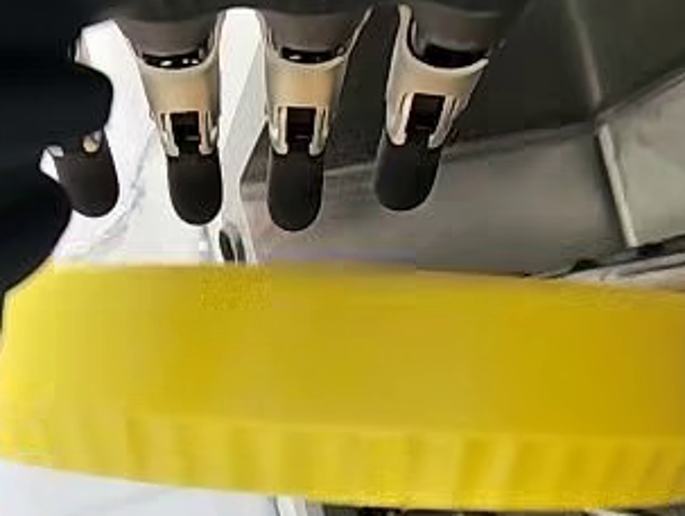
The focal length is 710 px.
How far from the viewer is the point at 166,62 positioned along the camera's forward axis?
14.3 cm

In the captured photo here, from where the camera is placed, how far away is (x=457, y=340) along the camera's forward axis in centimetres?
12.4

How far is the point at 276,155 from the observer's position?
0.187 meters

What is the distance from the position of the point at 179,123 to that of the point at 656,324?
11.0 cm

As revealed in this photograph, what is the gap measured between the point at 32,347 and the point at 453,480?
0.080m

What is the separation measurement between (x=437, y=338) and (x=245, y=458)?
0.039 meters

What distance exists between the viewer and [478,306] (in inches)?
5.06

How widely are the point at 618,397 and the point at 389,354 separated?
43mm

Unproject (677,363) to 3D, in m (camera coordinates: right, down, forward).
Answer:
(0.062, 0.020, 0.144)

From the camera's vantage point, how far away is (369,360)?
0.399 feet

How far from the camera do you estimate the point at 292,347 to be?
12.2 cm

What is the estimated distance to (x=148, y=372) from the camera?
0.403 feet

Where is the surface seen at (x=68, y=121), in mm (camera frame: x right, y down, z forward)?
(-23, -12, 59)

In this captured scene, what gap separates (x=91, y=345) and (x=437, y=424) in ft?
0.206

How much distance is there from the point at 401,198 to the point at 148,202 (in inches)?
13.06

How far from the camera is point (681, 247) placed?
0.198 meters

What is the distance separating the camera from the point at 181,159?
18.5 centimetres

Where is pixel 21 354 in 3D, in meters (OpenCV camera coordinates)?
(-0.061, 0.018, 0.128)
